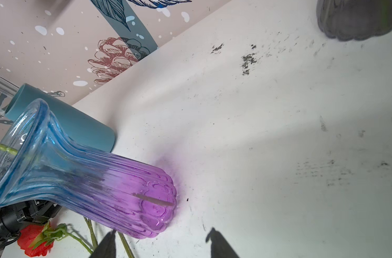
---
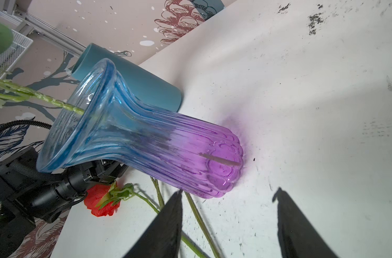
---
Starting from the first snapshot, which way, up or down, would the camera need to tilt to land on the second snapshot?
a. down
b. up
a
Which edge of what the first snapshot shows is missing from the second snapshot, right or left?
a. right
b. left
a
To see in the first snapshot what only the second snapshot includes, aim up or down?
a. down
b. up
a
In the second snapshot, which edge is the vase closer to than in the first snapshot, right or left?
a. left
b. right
b
